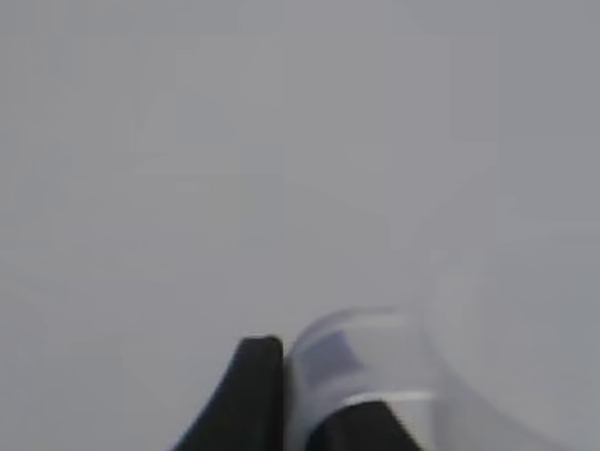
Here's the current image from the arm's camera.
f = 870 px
Please tell me the depth of the spot at column 404, row 275 as seen from the camera. (in m) ~0.380 meters.
Please tell me the depth of the spot at column 535, row 56 as seen from the camera. (in m) ~0.369 meters.
Please tell me the depth of the spot at column 193, row 252 as seen from the camera. (in m) ~0.366 meters.
Please tell me the depth of the spot at column 302, row 163 as seen from the camera. (in m) ~0.365 meters.
